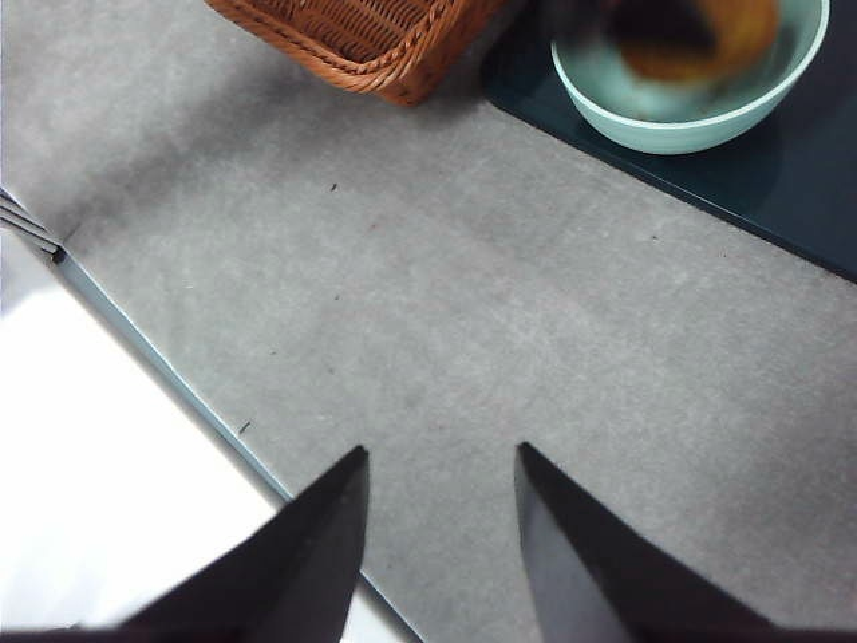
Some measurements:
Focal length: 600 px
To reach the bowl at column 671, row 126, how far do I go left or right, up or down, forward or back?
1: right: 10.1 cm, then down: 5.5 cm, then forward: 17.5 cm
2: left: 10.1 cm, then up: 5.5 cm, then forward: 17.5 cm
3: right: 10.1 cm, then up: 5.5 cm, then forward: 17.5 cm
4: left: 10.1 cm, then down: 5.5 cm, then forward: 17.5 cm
3: right: 10.1 cm, then up: 5.5 cm, then forward: 17.5 cm
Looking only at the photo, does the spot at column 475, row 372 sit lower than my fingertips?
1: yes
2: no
2: no
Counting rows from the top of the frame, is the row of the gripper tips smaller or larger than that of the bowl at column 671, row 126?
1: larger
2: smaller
1: larger
